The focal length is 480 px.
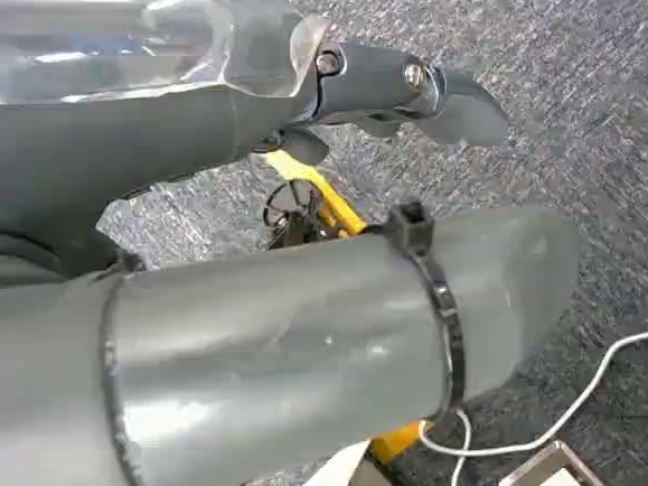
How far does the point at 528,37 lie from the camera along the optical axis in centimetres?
57.2

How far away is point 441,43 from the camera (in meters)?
0.615

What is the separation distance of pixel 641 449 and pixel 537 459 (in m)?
0.131

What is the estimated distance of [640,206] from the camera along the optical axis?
1.755 ft

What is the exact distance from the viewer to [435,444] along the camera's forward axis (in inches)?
25.51

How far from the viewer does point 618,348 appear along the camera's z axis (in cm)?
55.2

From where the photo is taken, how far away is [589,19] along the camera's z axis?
0.544m

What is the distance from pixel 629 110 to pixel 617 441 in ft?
1.369

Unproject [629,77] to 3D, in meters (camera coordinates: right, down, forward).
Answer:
(0.365, -0.199, 0.531)

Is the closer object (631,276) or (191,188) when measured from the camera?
(631,276)

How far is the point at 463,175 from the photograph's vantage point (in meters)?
0.616

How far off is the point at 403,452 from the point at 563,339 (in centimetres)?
27.6

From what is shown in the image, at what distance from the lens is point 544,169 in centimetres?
57.5

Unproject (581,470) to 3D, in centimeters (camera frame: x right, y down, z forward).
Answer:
(33.6, 29.9, 57.6)

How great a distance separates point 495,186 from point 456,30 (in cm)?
20.7

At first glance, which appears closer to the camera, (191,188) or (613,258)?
(613,258)

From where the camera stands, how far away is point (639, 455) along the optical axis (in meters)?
0.551

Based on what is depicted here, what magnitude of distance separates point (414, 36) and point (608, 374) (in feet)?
1.658

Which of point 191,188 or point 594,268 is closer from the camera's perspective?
point 594,268

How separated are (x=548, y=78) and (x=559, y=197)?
0.485ft

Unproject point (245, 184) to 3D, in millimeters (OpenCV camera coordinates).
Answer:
(-115, -88, 751)
